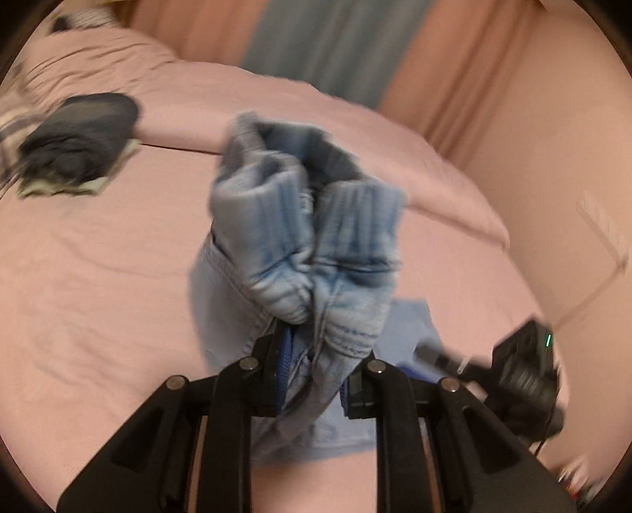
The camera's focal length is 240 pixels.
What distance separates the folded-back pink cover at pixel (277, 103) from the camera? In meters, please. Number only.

0.646

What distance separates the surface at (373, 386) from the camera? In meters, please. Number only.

0.072

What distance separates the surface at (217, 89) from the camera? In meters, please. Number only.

0.597

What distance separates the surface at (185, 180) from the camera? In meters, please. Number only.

0.349

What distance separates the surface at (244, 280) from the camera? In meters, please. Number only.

0.088

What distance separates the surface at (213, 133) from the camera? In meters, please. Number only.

0.369

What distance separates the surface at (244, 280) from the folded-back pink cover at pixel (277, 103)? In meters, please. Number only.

0.744

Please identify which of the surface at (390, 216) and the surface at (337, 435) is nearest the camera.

surface at (390, 216)

